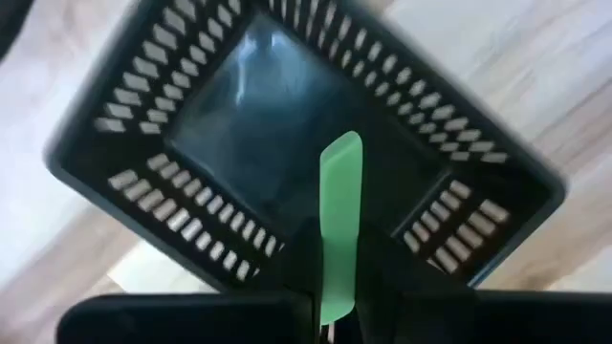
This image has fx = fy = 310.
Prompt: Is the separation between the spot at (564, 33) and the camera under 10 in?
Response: Yes.

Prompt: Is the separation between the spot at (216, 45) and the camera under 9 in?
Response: Yes.

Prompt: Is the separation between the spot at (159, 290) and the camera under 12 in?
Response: Yes.

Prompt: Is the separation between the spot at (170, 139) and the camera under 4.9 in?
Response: No.

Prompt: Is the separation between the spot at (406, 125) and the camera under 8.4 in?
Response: Yes.

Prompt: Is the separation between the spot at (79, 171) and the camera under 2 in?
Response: No.

